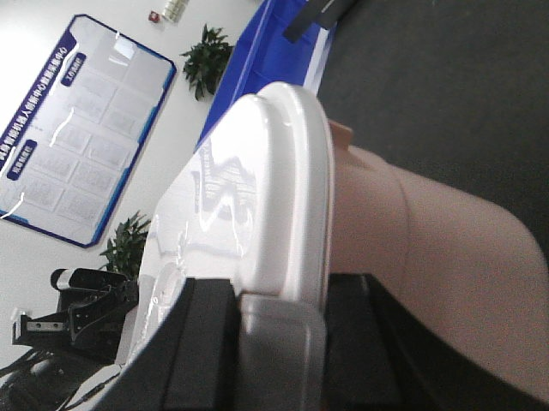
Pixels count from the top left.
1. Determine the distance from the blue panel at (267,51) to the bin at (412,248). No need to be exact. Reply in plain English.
From the blue panel at (267,51) to the bin at (412,248) it is 93cm.
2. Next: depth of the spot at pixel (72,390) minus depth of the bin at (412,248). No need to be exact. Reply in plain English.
The offset in depth of the spot at pixel (72,390) relative to the bin at (412,248) is 31cm.
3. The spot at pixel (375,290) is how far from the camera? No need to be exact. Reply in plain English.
The spot at pixel (375,290) sits 10cm from the camera.
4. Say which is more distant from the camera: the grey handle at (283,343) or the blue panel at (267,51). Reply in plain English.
Comparing how far the grey handle at (283,343) and the blue panel at (267,51) are from the camera, the farther is the blue panel.
